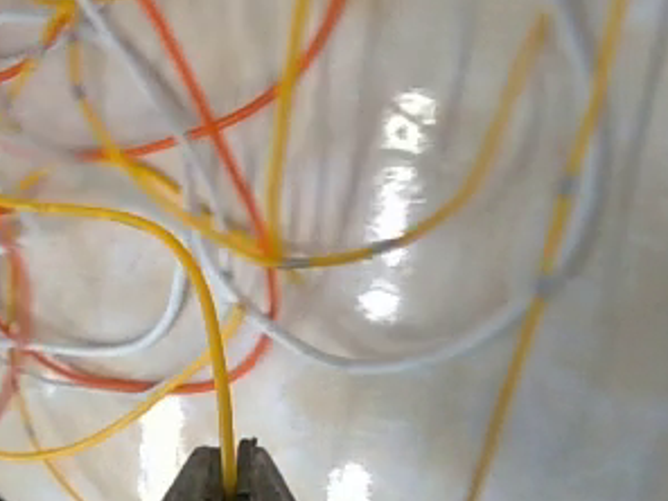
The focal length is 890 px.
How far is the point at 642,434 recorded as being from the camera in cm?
13.8

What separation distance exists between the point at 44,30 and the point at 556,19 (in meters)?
0.120

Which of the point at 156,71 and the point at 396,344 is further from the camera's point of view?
the point at 156,71

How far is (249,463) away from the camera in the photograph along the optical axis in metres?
0.129

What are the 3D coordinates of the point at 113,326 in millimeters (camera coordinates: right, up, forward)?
(-53, -18, 210)

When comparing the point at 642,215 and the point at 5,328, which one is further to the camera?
the point at 5,328

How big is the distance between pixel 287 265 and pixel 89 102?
0.062m

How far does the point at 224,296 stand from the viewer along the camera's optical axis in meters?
0.185

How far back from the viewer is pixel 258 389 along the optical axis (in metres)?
0.186

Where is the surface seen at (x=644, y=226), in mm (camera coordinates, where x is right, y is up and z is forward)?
(44, 3, 132)

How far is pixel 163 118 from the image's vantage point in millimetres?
184

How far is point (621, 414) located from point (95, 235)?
124mm

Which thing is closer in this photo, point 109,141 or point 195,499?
point 195,499

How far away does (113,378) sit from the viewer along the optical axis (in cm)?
21.4

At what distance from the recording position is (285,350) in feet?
0.587

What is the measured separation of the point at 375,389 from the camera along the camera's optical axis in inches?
6.58

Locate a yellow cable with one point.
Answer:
[147, 226]

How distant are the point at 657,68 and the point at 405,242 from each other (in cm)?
4.9
